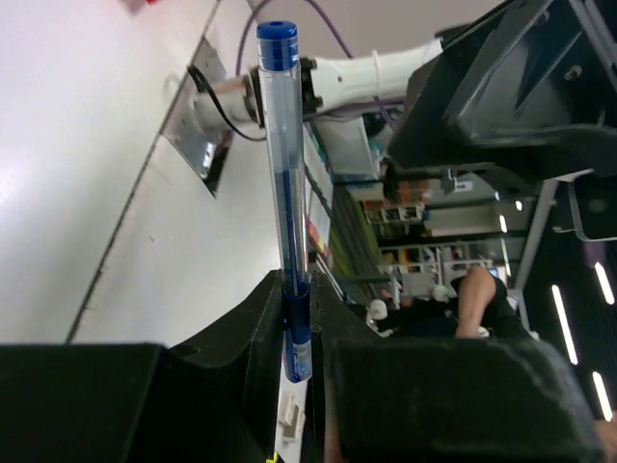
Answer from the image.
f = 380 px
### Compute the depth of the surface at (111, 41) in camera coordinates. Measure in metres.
0.390

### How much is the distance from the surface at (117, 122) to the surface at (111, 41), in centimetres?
8.4

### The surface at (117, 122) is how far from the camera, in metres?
0.389

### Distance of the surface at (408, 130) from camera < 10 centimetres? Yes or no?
no

